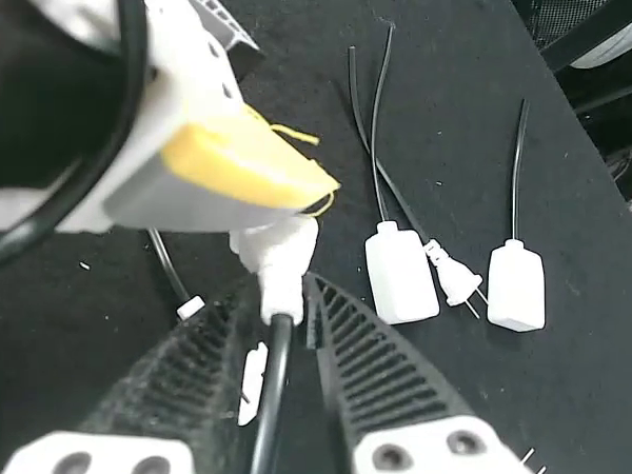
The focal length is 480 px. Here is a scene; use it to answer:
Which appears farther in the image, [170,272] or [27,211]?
[170,272]

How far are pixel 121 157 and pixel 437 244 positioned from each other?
0.233 m

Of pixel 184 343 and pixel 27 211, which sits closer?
pixel 27 211

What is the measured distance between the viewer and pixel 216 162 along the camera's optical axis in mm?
84

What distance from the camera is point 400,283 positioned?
25.3 cm

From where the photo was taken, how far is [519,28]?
38.9cm

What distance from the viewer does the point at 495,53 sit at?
36.7 cm

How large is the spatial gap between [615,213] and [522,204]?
100mm

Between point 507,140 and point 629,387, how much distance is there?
0.192 metres

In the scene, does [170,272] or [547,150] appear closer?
[170,272]

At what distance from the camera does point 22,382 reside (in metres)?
0.191

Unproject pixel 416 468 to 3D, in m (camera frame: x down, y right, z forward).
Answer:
(0.035, 0.015, 0.073)

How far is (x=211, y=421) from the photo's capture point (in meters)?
0.083

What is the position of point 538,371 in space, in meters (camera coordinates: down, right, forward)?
(0.084, 0.140, 0.303)

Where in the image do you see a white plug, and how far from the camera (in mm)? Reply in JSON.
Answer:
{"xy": [279, 250], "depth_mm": 131}

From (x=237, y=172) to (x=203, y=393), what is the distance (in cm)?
4.1

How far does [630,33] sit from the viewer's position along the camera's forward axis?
0.706 metres

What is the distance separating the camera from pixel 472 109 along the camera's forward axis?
1.117ft
